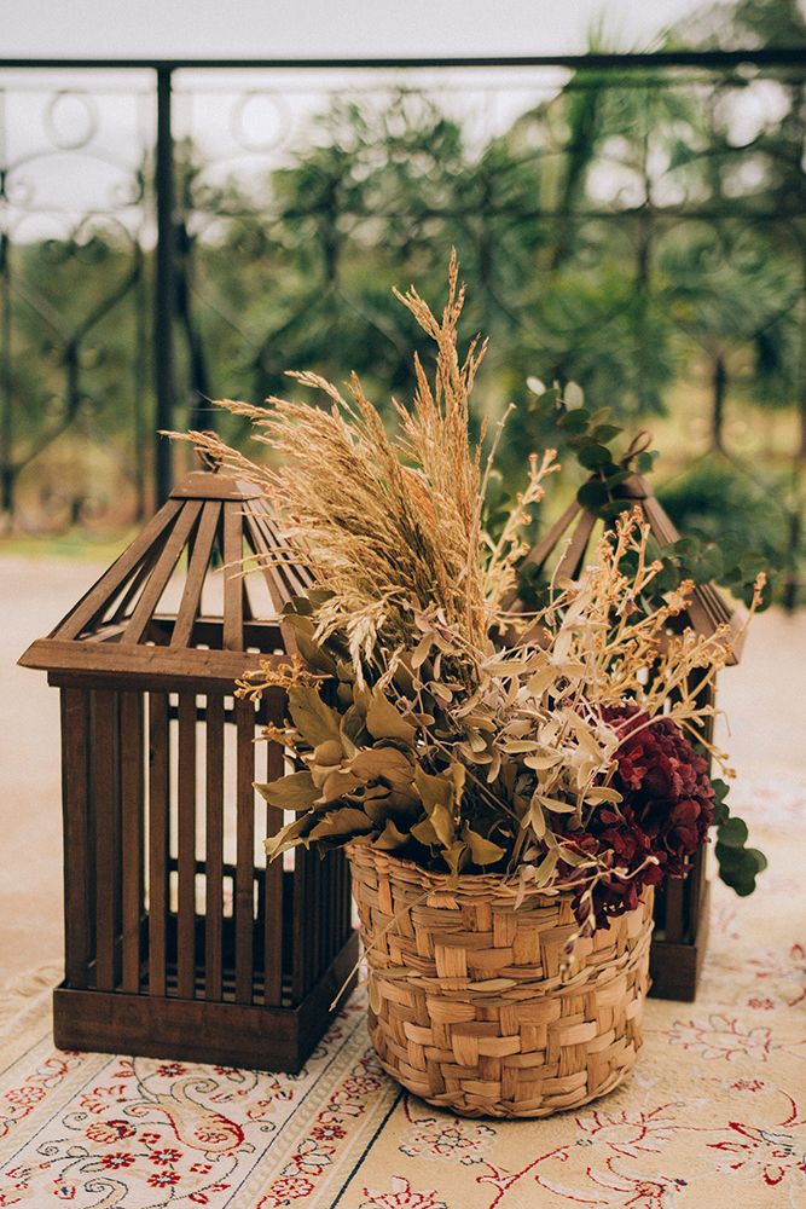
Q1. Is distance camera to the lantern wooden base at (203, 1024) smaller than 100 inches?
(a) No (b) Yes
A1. (b) Yes

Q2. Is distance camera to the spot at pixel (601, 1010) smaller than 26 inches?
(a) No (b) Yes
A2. (a) No

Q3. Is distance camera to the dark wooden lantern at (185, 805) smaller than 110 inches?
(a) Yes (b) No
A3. (a) Yes

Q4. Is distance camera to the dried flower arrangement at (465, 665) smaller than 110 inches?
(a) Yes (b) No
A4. (a) Yes

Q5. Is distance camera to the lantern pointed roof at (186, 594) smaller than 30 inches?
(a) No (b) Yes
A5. (a) No

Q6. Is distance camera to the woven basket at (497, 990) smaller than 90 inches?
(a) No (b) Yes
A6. (b) Yes

